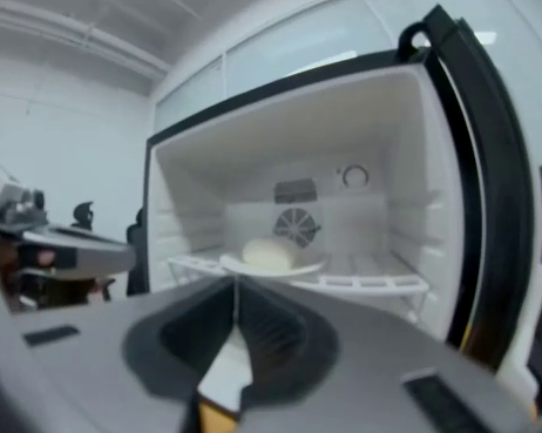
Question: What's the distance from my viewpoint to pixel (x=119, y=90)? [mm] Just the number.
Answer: 1231

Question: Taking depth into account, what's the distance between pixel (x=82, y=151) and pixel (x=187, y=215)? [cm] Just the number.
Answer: 188.4

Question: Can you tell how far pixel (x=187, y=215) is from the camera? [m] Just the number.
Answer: 0.314

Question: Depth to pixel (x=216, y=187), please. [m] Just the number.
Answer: 0.395

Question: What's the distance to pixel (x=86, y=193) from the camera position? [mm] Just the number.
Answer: 1116

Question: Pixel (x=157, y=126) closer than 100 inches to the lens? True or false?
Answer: True

